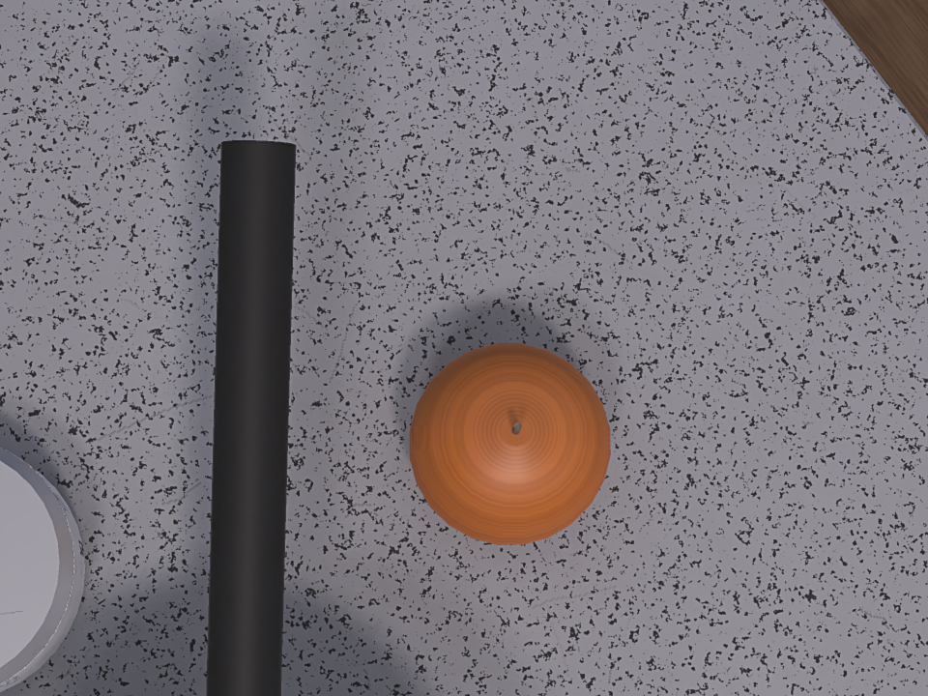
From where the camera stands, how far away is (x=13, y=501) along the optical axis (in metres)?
0.668

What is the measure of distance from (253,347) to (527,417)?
99 mm

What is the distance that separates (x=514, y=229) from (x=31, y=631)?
21.4 cm

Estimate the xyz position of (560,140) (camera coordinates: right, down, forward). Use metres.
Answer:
(0.034, -0.073, 0.733)

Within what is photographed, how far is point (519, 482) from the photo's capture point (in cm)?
65.2

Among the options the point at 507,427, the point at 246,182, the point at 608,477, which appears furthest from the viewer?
the point at 608,477

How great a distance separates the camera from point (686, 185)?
732 mm

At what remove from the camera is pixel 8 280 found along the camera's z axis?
71.6 centimetres

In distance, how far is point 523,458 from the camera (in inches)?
25.65

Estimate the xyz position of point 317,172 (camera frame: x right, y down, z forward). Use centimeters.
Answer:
(-5.1, -6.1, 72.7)

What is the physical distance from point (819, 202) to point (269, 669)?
266mm

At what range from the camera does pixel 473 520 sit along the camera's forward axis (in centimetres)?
66.3

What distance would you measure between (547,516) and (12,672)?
177 millimetres

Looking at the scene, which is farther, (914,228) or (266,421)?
(914,228)

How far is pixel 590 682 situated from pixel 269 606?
14.4 cm

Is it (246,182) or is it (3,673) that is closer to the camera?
(246,182)

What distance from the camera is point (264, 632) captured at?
60.2cm

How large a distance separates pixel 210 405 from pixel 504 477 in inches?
4.63

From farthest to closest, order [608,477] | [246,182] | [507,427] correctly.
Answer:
[608,477] → [507,427] → [246,182]

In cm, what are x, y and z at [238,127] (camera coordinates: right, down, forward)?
(-7.9, -7.8, 72.9)

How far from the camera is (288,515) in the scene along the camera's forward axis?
0.705m

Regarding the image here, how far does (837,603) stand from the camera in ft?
2.322
